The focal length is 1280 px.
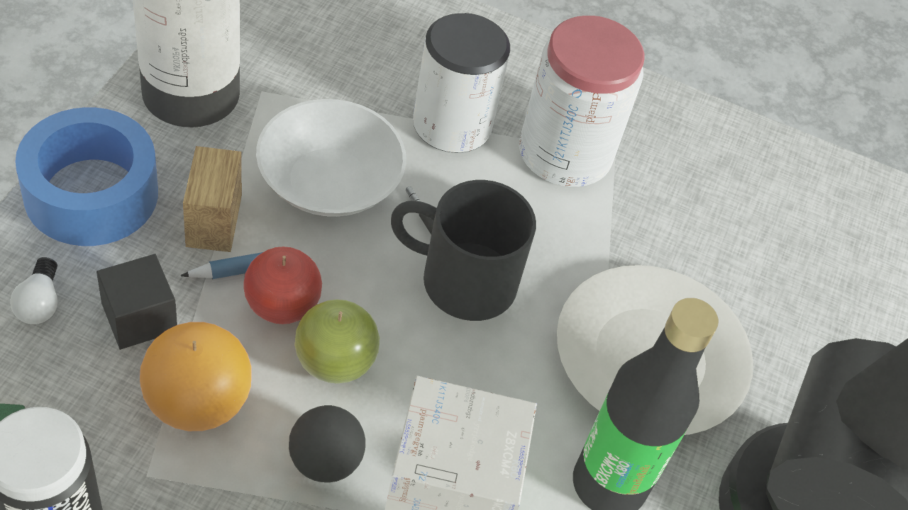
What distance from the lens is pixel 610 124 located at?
108.9 cm

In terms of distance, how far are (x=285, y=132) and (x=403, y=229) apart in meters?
0.151

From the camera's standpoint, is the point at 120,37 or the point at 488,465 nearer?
the point at 488,465

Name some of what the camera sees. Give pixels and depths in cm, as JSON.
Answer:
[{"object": "bulb", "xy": [36, 294], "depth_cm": 97.7}, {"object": "block", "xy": [213, 199], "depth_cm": 102.0}]

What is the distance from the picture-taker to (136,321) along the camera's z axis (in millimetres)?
975

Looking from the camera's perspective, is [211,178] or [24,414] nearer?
[24,414]

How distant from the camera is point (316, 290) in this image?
1.005 metres

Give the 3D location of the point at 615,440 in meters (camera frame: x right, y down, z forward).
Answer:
(0.112, 0.130, 0.889)

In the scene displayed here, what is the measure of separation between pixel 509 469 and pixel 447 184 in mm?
449

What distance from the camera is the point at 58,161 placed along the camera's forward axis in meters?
1.083

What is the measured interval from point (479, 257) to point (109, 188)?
305 millimetres

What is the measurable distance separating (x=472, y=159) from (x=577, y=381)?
25.2 cm

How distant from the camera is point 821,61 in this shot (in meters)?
2.526

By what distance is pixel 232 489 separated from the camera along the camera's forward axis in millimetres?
940

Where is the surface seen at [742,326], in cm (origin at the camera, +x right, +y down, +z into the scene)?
(24.1, 6.0, 106.7)

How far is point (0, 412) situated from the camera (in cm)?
92.5

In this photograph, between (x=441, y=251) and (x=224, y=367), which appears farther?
(x=441, y=251)

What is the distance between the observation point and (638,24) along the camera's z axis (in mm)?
2519
